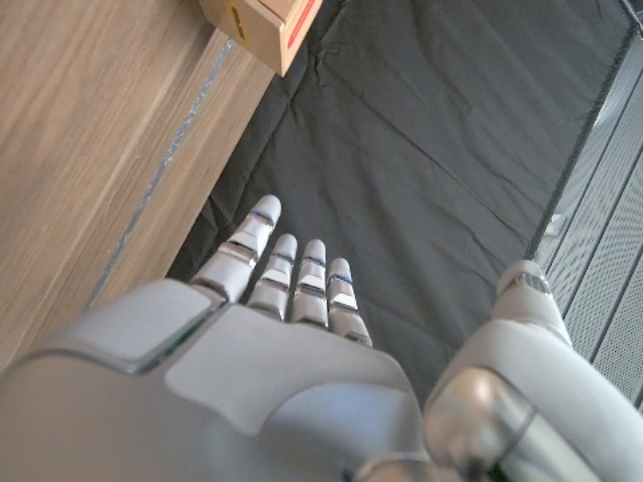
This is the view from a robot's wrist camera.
Query: In this picture, how far from the camera is the spot at x=446, y=114, in inches? Tell me briefly.
Result: The depth is 30.9 inches.
Query: In this picture, how far from the camera is the spot at x=27, y=226, in inches? Tell me briefly.
Result: The depth is 9.2 inches.
Query: In this picture, how far from the camera is the spot at x=389, y=111, in inches? Tell me briefly.
Result: The depth is 29.5 inches.
Query: In this picture, how far from the camera is the spot at x=48, y=284, in inches? Tell me briefly.
Result: The depth is 11.4 inches.
